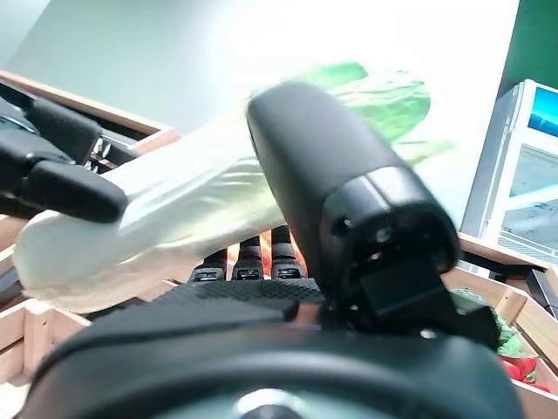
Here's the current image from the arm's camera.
[request] Pixel (426, 316) is how far from the camera? In centimeters, please.
[reply] 5.4
[request] Pixel (56, 175) and pixel (89, 136): how much farther off is the second one? In centimeters, please.
[reply] 8.3
[request] Which one is deeper in the image, pixel (57, 333) or pixel (15, 99)?
[reply] pixel (57, 333)
[request] Estimate how far pixel (74, 149) lies from pixel (15, 99) in the physical scene. In centimeters, please.
[reply] 4.4
[request] How far away from the viewer does pixel (74, 149) sit? In centimeters, please.
[reply] 20.3
[request] What's the depth to pixel (57, 125)? In centimeters, please.
[reply] 19.2
